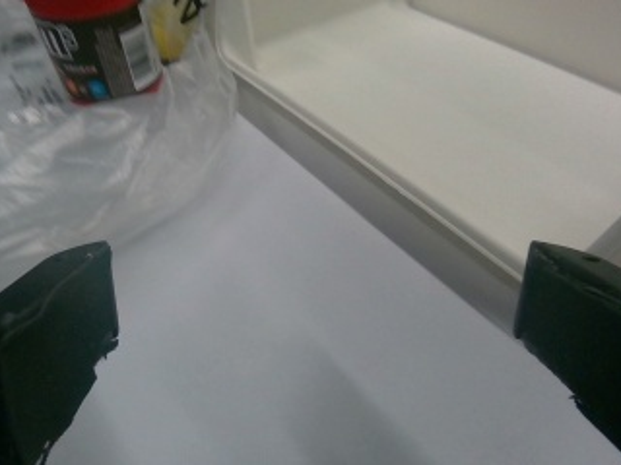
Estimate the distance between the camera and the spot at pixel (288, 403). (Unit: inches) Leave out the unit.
5.8

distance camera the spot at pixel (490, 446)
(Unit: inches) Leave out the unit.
5.7

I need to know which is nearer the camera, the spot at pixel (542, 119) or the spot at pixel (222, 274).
spot at pixel (222, 274)

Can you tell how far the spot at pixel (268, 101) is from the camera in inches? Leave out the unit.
9.3

